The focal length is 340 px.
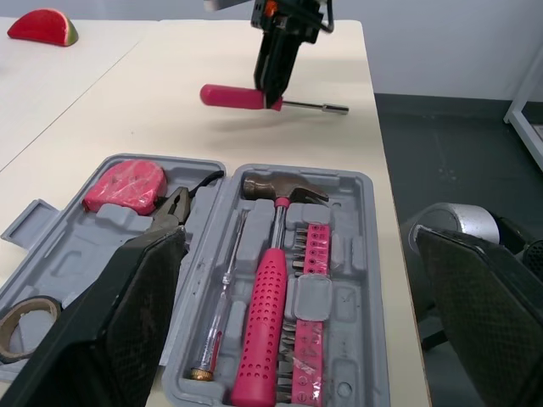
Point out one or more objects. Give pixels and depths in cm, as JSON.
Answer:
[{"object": "hammer", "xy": [263, 331], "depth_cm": 19.5}]

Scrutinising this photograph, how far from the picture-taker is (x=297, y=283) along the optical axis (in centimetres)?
21.9

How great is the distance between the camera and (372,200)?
0.265m

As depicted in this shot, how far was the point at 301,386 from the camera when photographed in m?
0.175

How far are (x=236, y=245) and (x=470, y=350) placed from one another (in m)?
0.189

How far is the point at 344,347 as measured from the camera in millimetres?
202

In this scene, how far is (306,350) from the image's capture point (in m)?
0.188

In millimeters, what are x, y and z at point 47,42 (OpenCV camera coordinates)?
(-402, -289, 589)

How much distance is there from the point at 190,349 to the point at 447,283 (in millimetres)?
152

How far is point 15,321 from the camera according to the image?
0.211 m

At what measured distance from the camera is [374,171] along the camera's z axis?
0.323 metres

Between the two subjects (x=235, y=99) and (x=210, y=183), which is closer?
(x=210, y=183)

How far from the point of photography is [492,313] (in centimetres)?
6.7

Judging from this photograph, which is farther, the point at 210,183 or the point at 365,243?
the point at 210,183

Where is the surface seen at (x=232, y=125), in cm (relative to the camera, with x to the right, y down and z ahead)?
(-4.8, -9.1, 38.4)

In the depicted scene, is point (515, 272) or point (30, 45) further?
point (30, 45)

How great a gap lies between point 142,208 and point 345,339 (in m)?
0.183

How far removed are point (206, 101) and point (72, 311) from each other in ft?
0.972
